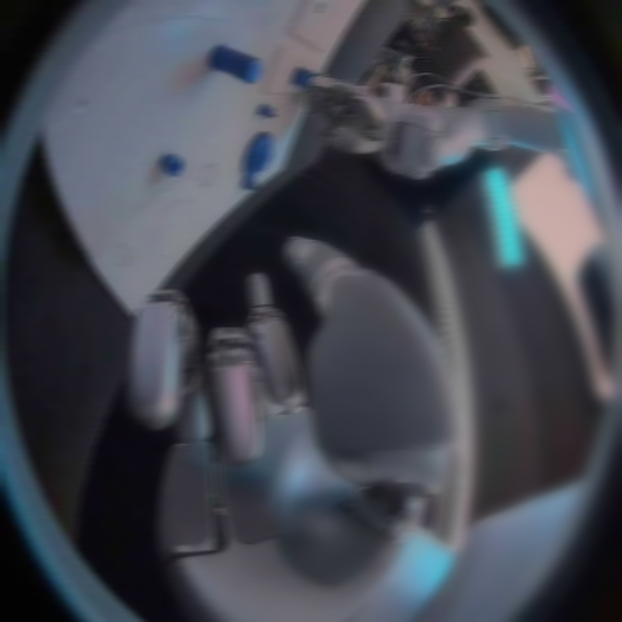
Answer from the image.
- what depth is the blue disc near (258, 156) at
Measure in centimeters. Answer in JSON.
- {"result_cm": 22}
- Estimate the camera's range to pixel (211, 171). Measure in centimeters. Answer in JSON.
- {"result_cm": 17}
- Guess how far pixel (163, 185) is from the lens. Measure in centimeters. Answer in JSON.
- {"result_cm": 11}
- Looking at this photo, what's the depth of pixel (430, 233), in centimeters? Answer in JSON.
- {"result_cm": 251}
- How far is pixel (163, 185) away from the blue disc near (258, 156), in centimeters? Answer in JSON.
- {"result_cm": 16}
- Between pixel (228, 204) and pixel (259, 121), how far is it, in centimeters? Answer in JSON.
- {"result_cm": 12}
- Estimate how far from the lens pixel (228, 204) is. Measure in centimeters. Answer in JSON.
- {"result_cm": 25}
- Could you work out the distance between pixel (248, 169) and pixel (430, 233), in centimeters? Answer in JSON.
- {"result_cm": 337}
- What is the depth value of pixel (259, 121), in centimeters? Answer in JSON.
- {"result_cm": 18}
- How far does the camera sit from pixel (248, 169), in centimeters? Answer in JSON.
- {"result_cm": 22}
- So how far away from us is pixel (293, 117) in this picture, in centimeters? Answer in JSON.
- {"result_cm": 25}
